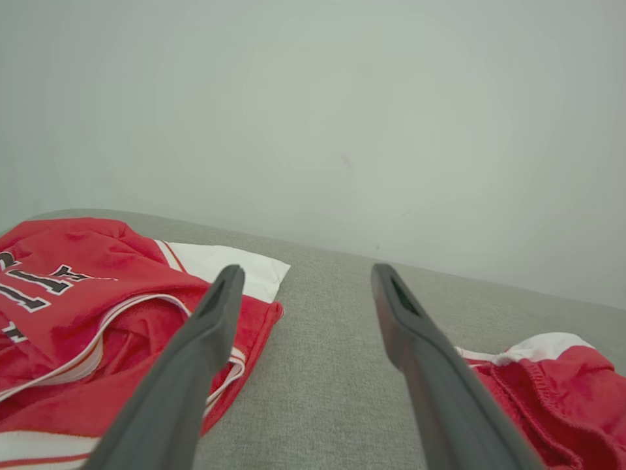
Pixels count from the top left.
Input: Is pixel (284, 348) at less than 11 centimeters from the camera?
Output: no
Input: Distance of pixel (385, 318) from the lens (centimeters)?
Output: Around 8.8 centimeters.
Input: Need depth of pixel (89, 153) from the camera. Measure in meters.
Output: Roughly 0.590 meters.
